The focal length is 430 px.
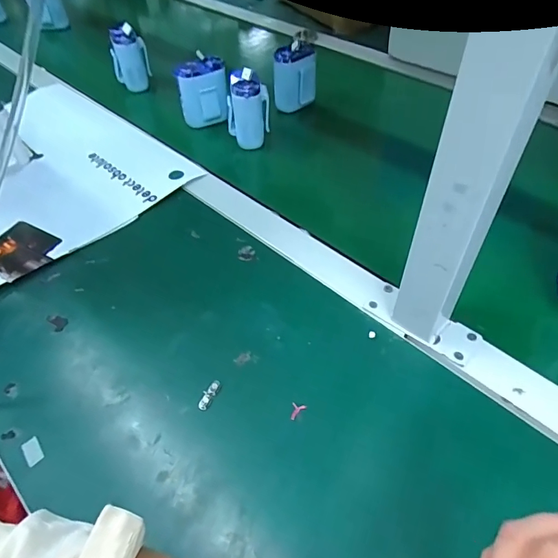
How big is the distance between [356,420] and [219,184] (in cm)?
33.3

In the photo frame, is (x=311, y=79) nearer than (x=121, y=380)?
No

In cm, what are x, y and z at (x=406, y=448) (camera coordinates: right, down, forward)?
(9.7, 12.9, 32.6)

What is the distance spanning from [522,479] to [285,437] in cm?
16.9

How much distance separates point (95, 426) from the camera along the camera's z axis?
339mm

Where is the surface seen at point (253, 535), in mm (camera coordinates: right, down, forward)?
(-17, 170, 283)

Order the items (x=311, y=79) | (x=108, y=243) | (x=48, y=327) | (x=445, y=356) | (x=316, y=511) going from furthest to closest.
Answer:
1. (x=311, y=79)
2. (x=108, y=243)
3. (x=48, y=327)
4. (x=445, y=356)
5. (x=316, y=511)

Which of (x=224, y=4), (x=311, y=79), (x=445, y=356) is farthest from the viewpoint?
(x=224, y=4)

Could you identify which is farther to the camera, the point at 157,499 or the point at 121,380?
the point at 121,380

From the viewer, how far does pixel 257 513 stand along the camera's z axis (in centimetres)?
29.2

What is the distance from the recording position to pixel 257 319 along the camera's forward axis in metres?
0.40

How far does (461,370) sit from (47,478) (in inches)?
13.03

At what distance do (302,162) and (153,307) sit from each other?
349 millimetres

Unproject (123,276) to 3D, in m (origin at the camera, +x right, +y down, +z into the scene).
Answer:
(-0.159, -0.003, 0.437)

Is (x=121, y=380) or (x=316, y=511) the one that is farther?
(x=121, y=380)

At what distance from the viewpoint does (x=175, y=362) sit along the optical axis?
0.37 metres

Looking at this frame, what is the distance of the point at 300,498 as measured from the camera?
29.9 cm

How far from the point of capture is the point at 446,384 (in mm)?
352

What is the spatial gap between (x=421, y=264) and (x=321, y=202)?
14.68 inches

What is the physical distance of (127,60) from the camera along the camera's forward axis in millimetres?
672

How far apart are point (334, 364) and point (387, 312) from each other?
0.07 meters

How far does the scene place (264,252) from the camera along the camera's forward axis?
0.45 metres

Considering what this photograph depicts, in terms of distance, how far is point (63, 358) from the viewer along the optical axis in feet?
1.26
